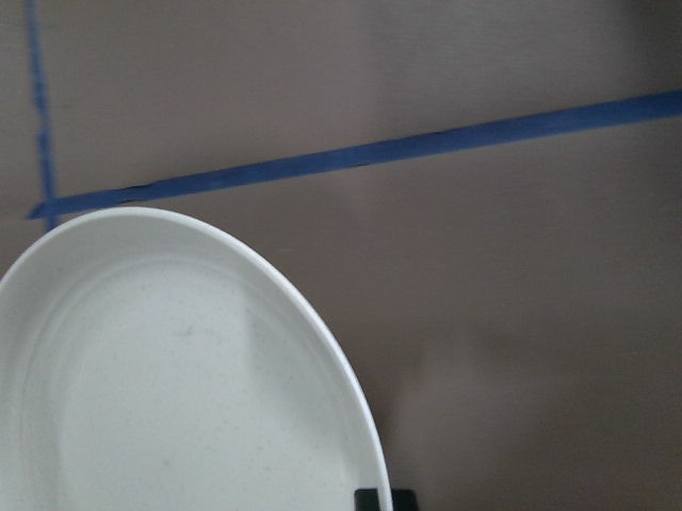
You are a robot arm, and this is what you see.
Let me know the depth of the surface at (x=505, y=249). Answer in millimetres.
216 mm.
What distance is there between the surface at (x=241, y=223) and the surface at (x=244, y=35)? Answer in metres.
0.097 m.
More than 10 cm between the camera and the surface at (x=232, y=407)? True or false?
True.
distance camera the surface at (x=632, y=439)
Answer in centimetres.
20.1 cm.
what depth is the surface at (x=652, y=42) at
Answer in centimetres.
19.9 cm.
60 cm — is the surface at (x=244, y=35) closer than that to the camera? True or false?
True.
